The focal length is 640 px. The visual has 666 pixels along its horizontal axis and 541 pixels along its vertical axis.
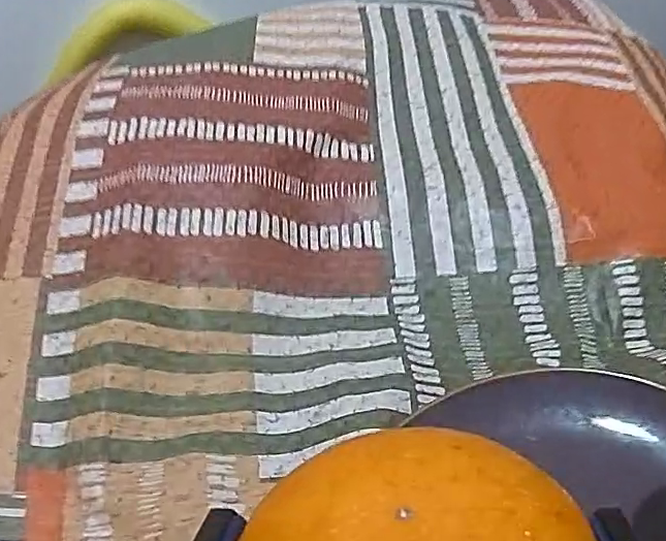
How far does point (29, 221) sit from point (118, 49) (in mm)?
831

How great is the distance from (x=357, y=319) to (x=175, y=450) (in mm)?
121

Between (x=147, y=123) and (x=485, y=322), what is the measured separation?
0.775 feet

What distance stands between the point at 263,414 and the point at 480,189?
189 millimetres

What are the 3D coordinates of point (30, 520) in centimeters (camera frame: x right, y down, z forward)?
(-13.9, 10.5, 24.5)

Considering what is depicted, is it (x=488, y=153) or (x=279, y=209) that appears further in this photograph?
(x=488, y=153)

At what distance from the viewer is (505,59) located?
0.478 metres

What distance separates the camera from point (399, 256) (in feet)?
1.195

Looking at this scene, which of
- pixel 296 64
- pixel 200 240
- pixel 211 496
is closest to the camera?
pixel 211 496

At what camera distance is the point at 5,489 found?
0.253 m

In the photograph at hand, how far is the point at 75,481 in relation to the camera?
25.8 cm

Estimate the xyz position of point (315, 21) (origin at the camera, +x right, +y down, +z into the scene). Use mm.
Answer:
(-19, -201, 486)

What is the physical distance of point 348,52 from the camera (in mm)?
460

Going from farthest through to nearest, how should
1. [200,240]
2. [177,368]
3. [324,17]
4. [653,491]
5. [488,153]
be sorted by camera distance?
[324,17] → [488,153] → [200,240] → [177,368] → [653,491]

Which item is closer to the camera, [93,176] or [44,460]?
[44,460]

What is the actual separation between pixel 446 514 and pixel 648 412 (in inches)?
7.78

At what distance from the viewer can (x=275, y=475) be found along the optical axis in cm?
26.5

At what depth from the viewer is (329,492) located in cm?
9.3

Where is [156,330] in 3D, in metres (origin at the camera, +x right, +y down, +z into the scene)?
(-0.088, 0.028, 0.308)

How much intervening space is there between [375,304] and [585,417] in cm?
13.7

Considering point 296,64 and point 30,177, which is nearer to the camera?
point 30,177

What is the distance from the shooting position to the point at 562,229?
0.358 metres

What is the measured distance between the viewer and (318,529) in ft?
0.291
